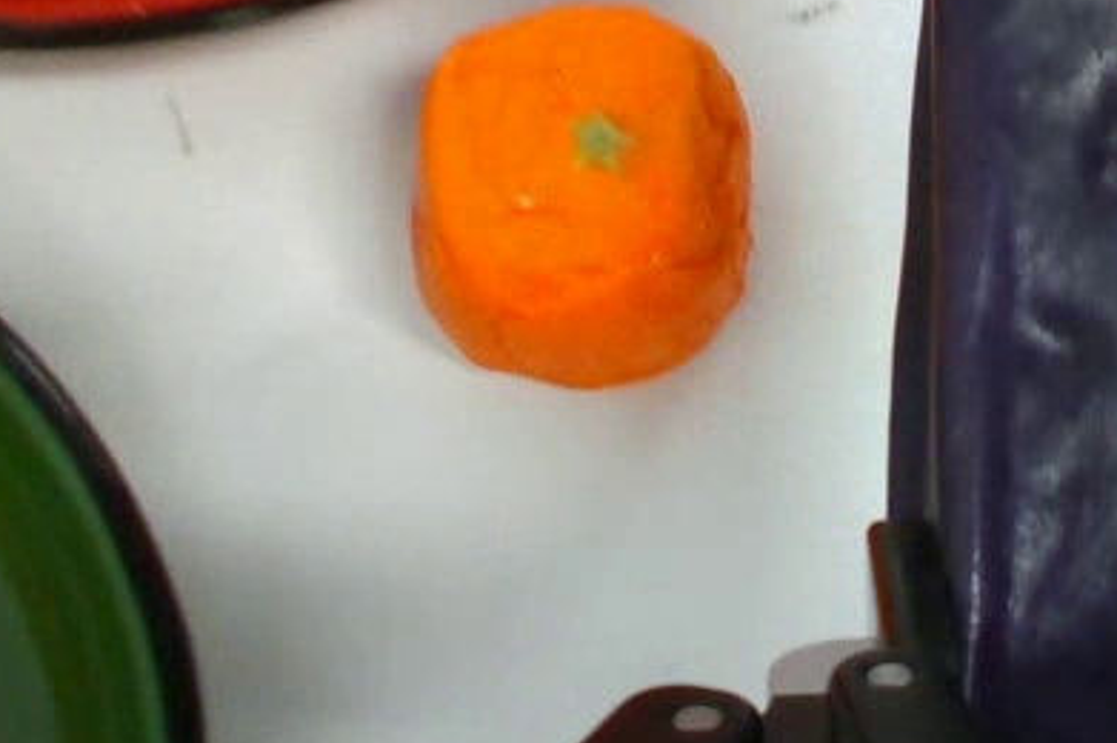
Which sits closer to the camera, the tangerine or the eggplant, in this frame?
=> The eggplant.
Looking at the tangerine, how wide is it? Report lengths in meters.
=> 0.052 metres.
